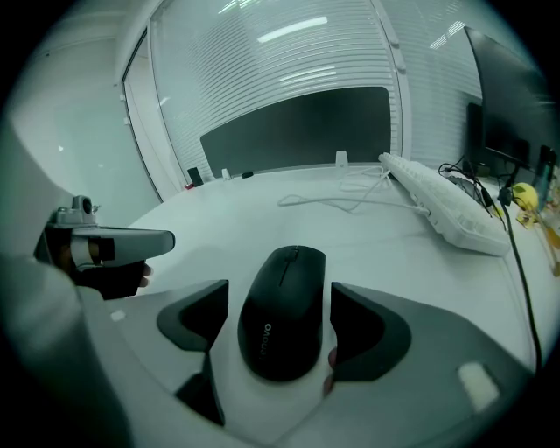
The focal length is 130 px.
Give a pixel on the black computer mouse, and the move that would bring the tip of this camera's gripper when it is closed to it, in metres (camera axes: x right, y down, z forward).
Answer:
(283, 314), offset (0.009, 0.014, -0.027)

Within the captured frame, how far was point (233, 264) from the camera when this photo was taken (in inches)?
6.04

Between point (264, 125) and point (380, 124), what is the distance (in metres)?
0.377

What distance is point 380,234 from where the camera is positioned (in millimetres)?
138

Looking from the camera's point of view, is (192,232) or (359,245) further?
(192,232)

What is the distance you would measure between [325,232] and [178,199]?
0.688 m

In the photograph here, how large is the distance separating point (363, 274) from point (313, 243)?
66 millimetres

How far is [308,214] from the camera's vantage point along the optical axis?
210mm

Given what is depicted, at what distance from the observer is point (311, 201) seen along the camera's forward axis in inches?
9.66

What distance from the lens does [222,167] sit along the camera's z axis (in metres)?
0.601

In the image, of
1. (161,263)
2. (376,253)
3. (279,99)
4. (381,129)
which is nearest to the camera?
(376,253)

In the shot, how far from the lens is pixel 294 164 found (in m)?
0.467

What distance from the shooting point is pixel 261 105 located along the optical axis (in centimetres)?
40.0

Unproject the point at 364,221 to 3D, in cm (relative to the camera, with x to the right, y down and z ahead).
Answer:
(11.6, 0.5, 16.4)

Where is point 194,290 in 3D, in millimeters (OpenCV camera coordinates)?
(-54, 46, 69)

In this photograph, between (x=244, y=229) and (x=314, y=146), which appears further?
(x=314, y=146)

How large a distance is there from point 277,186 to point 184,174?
84.8 centimetres

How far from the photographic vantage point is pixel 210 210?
1.074 ft
